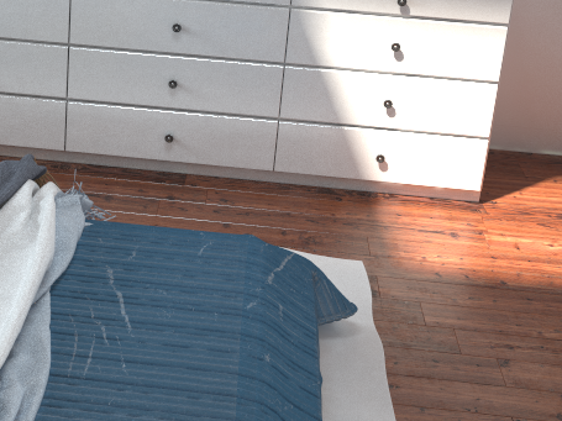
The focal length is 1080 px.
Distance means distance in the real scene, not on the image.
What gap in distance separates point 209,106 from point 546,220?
127cm

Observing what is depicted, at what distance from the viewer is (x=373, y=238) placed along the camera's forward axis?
3722mm

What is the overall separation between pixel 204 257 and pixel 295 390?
52 cm

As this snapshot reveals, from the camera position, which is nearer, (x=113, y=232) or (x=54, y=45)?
(x=113, y=232)

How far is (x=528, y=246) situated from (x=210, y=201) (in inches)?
42.8

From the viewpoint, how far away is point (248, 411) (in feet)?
7.43

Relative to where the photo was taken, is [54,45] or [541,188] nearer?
[54,45]

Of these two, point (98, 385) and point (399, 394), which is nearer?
point (98, 385)

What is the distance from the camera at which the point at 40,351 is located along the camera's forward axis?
2317mm

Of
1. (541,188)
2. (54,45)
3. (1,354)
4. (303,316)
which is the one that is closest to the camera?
(1,354)

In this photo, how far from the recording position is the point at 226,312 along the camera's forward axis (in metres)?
2.59

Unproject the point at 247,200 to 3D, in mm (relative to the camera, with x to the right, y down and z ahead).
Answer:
(-121, -38, 3887)

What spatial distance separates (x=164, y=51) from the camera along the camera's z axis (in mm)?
3801

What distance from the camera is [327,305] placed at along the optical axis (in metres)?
3.07

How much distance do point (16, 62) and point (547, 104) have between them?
2.16 metres

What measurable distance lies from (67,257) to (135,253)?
19 cm

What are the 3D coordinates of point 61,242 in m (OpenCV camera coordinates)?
(-0.56, 0.08, 2.72)

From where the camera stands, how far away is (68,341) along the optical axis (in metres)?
2.40

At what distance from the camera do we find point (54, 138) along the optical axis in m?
3.94

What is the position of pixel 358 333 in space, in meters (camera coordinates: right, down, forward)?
(0.21, 0.34, 3.14)

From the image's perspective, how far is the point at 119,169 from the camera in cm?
401

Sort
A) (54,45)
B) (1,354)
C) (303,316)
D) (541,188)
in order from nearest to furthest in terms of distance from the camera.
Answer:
1. (1,354)
2. (303,316)
3. (54,45)
4. (541,188)

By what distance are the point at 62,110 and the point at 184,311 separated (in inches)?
61.5
